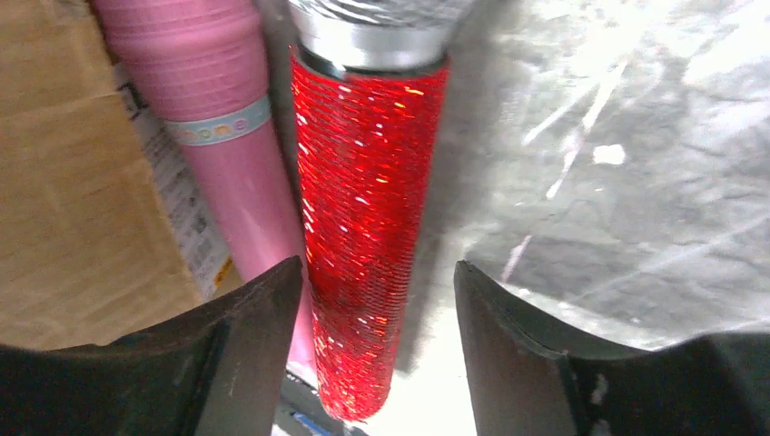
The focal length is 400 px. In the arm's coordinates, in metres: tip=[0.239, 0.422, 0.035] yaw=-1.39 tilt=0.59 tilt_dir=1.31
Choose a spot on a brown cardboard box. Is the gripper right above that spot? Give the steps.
Brown cardboard box: at (97, 281)
Spot straight below the gripper: (377, 265)
Error right in the picture: about -0.047 m
Error up in the picture: about 0.025 m (measured parallel to the ground, though from here the point appears below the landing spot)
Picture right, in the arm's axes = (cos(yaw), sin(yaw)) = (cos(-1.39), sin(-1.39)) = (0.180, -0.984)
Picture up, in the arm's axes = (-sin(yaw), cos(yaw)) = (0.984, 0.180)
Move = error right * picture right + error up * picture up = -0.047 * (0.180, -0.984) + 0.025 * (0.984, 0.180) = (0.016, 0.051) m
Target = tip + move = (0.239, 0.422) + (0.016, 0.051) = (0.255, 0.473) m
Distance to move = sqrt(0.016^2 + 0.051^2) = 0.053 m
Lined up (within 0.02 m)? 0.053 >= 0.02, so no
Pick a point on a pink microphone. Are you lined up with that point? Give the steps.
Pink microphone: at (188, 44)
Spot straight below the gripper: (377, 265)
Error right in the picture: about -0.046 m
Error up in the picture: about 0.078 m
Picture right, in the arm's axes = (cos(yaw), sin(yaw)) = (cos(-1.39), sin(-1.39)) = (0.180, -0.984)
Picture up, in the arm's axes = (-sin(yaw), cos(yaw)) = (0.984, 0.180)
Move = error right * picture right + error up * picture up = -0.046 * (0.180, -0.984) + 0.078 * (0.984, 0.180) = (0.068, 0.059) m
Target = tip + move = (0.239, 0.422) + (0.068, 0.059) = (0.307, 0.481) m
Distance to move = sqrt(0.068^2 + 0.059^2) = 0.090 m
Lined up (within 0.02 m)? 0.090 >= 0.02, so no
